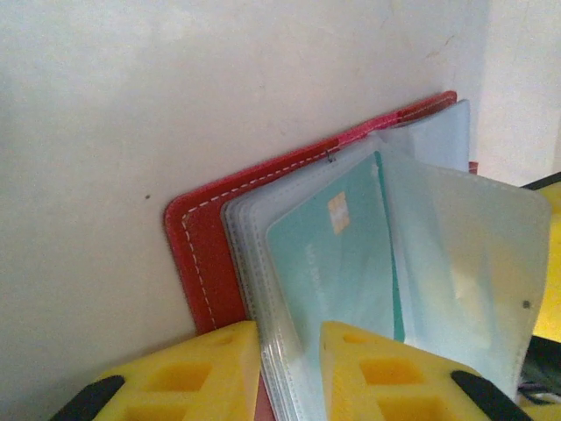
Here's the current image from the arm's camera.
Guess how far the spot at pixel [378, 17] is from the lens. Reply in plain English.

11.9 centimeters or so.

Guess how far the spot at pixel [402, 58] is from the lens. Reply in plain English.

13.7 centimeters or so.

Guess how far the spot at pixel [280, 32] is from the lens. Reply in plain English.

8.8 centimeters or so.

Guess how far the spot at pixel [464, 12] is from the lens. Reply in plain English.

17.5 centimeters or so.

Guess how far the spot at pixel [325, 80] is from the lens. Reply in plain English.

10.4 centimeters or so.

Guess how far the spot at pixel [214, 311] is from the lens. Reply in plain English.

8.3 centimeters or so.

